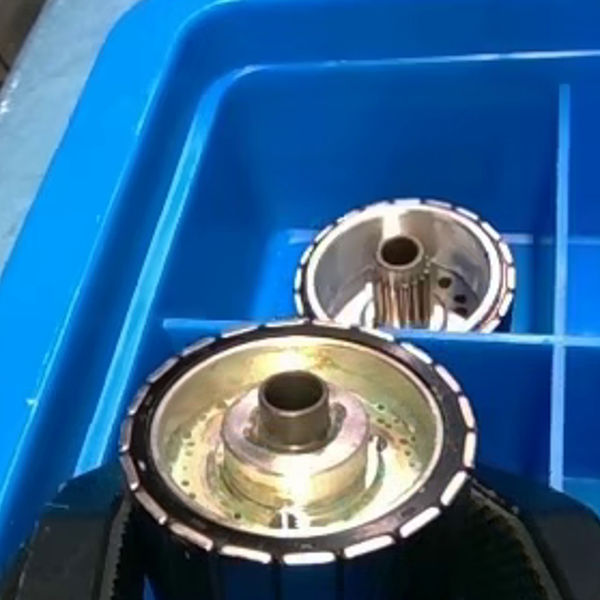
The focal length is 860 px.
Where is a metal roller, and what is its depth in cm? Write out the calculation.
Position in the image: (300, 452)
Edge pixels: (134, 500), (454, 500)
Apparent size = 454 - 134 = 320 px
Actual size ≈ 3.0 cm
Depth = focal length · actual size / apparent size = 860 · 3.0 / 320 = 8.1 cm
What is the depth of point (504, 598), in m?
0.079
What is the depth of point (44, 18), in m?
0.282
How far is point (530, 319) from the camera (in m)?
0.160
